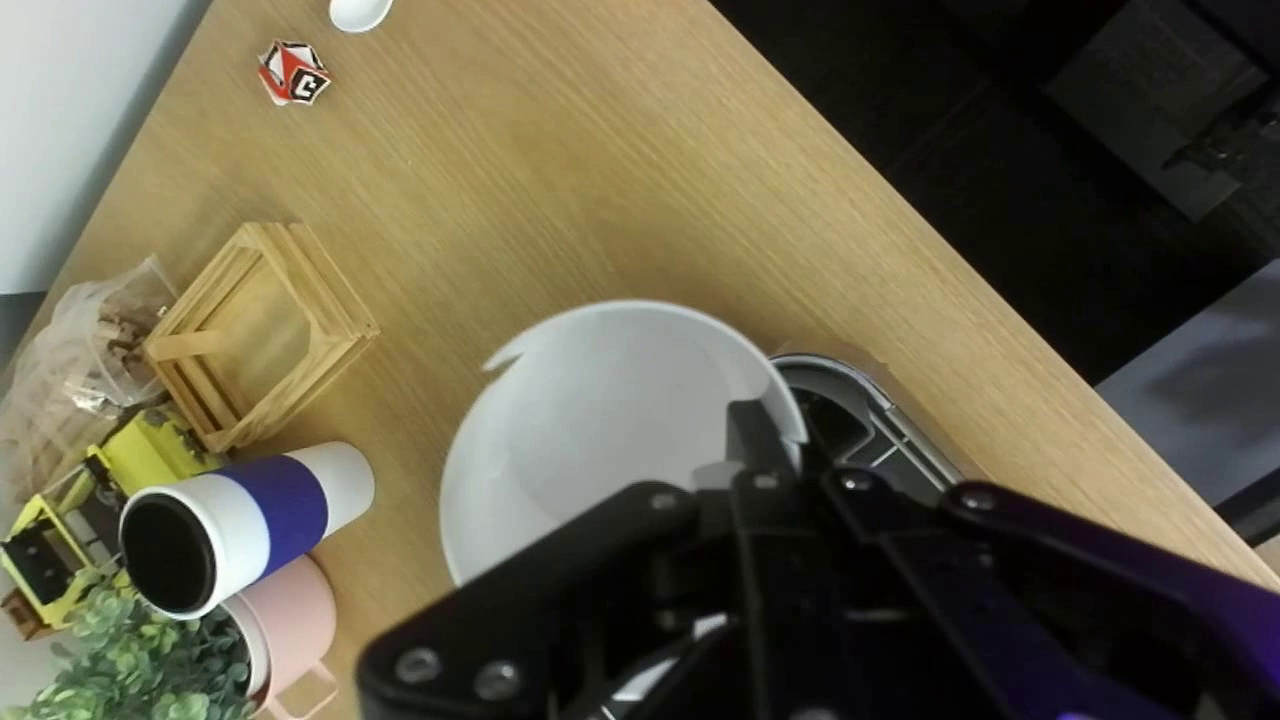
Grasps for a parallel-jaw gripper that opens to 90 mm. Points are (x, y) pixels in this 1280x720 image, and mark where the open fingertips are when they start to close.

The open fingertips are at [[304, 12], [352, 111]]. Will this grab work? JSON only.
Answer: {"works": false, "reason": "misses"}

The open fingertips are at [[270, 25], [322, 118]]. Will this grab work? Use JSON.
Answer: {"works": true}

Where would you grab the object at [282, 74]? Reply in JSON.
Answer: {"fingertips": [[279, 19], [310, 127]]}

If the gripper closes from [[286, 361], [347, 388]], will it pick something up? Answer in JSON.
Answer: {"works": true}

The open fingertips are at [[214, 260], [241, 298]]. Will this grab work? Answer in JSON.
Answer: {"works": true}

